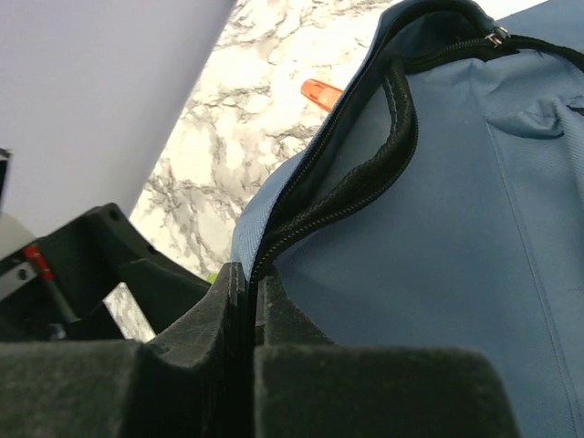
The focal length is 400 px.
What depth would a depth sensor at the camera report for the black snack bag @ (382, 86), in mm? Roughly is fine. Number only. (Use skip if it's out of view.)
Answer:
skip
Tell me how far into the scene the surface at (182, 189) sits, measured from the camera. [mm] Roughly is fine. Number only.
Answer:
559
Point to the student bag. (Use skip if it's out of view.)
Answer:
(473, 228)
I'd like the distance from the camera to the surface at (427, 207). [mm] Roughly is fine. Number only.
Answer:
260
